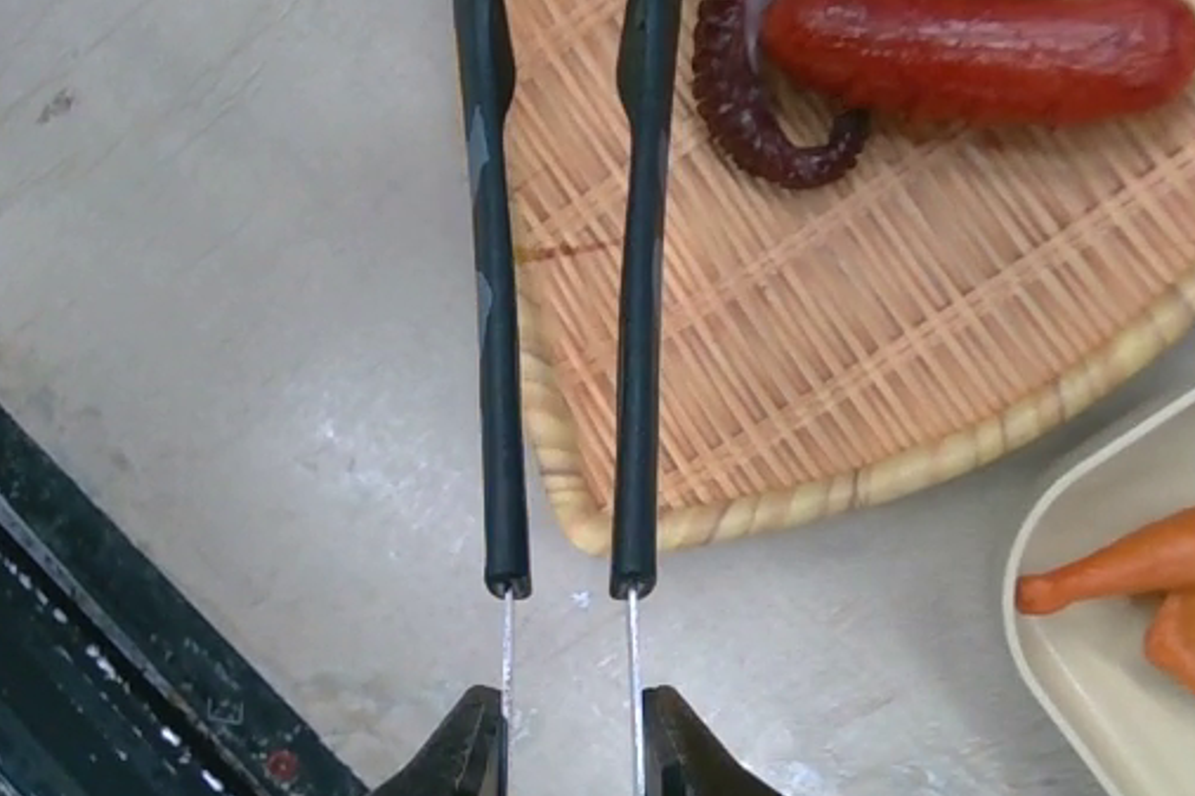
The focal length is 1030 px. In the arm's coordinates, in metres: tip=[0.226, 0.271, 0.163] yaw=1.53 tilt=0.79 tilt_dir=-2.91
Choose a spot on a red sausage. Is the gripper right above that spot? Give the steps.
Red sausage: pixel (990, 60)
Going straight down, the gripper lands at: (718, 593)
Offset right in the image: about 0.066 m
Offset up in the image: about 0.126 m
Image right, in the arm's axes = (cos(yaw), sin(yaw)) = (cos(1.53), sin(1.53)) = (0.041, 0.999)
Image up, in the arm's axes = (-sin(yaw), cos(yaw)) = (-0.999, 0.041)
Move = offset right * image right + offset up * image up = 0.066 * (0.041, 0.999) + 0.126 * (-0.999, 0.041) = (-0.123, 0.071) m
Goal = tip + move = (0.226, 0.271) + (-0.123, 0.071) = (0.103, 0.342) m
Length of the move = sqrt((-0.123)^2 + 0.071^2) = 0.142 m
Lined up (within 0.02 m)? 0.142 >= 0.02, so no
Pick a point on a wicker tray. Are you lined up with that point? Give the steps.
Wicker tray: pixel (919, 305)
Going straight down, the gripper lands at: (718, 593)
Offset right in the image: about 0.053 m
Offset up in the image: about 0.076 m
Image right, in the arm's axes = (cos(yaw), sin(yaw)) = (cos(1.53), sin(1.53)) = (0.041, 0.999)
Image up, in the arm's axes = (-sin(yaw), cos(yaw)) = (-0.999, 0.041)
Move = offset right * image right + offset up * image up = 0.053 * (0.041, 0.999) + 0.076 * (-0.999, 0.041) = (-0.074, 0.056) m
Goal = tip + move = (0.226, 0.271) + (-0.074, 0.056) = (0.152, 0.327) m
Length of the move = sqrt((-0.074)^2 + 0.056^2) = 0.093 m
Lined up (within 0.02 m)? 0.093 >= 0.02, so no
